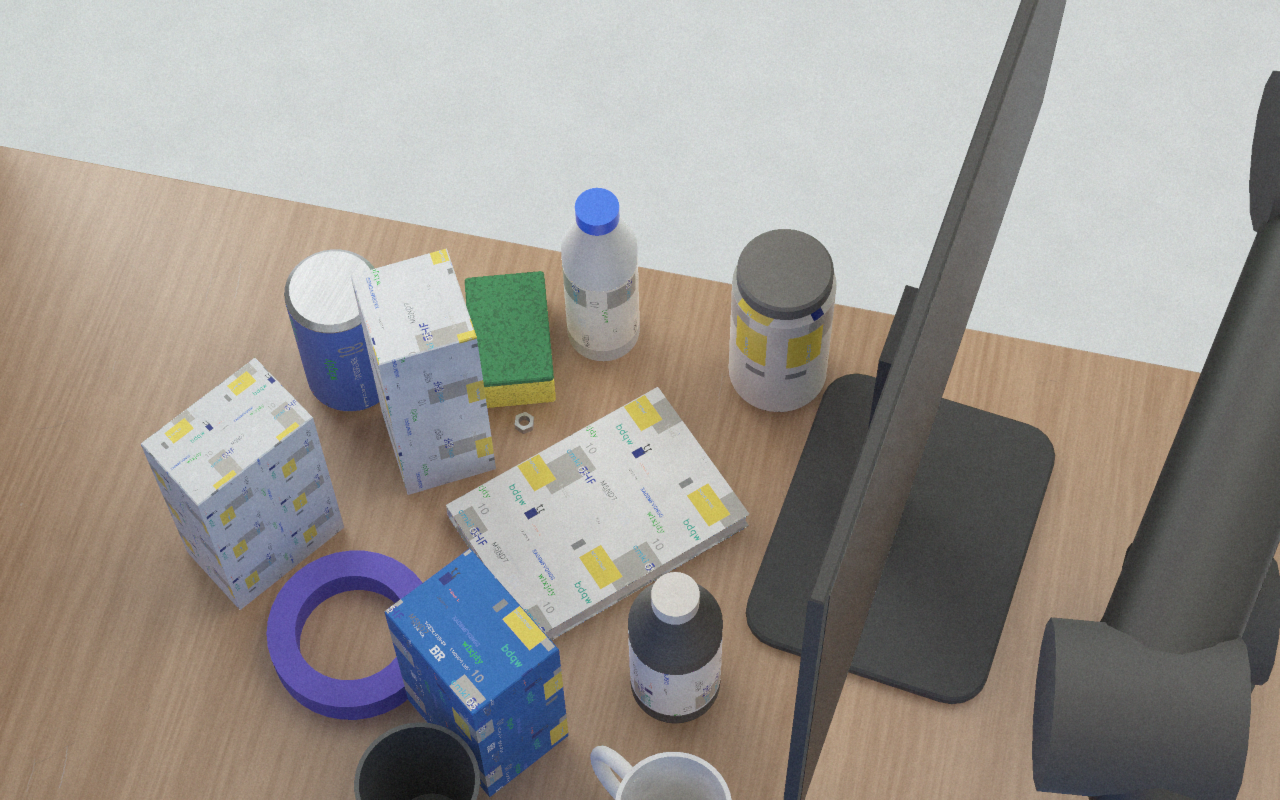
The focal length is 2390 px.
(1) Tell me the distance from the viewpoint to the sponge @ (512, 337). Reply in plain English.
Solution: The z-distance from the camera to the sponge @ (512, 337) is 6 ft.
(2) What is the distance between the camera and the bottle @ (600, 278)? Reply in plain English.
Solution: The camera is separated from the bottle @ (600, 278) by 5 ft.
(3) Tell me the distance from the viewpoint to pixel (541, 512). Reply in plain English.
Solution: From the lens, pixel (541, 512) is about 5 ft away.
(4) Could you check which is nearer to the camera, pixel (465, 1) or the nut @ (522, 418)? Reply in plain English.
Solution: Looking at pixel (465, 1) and the nut @ (522, 418), what sits nearer the lens is the nut @ (522, 418).
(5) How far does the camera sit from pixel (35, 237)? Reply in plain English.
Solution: From where the picture was taken, pixel (35, 237) is about 6 ft away.
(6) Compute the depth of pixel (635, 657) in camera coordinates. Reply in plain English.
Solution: From where the picture was taken, pixel (635, 657) is about 5 ft away.
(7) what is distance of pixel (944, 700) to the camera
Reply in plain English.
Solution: The z-distance from the camera to pixel (944, 700) is 5 ft.
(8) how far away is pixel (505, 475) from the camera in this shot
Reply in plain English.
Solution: From where the picture was taken, pixel (505, 475) is about 5 ft away.
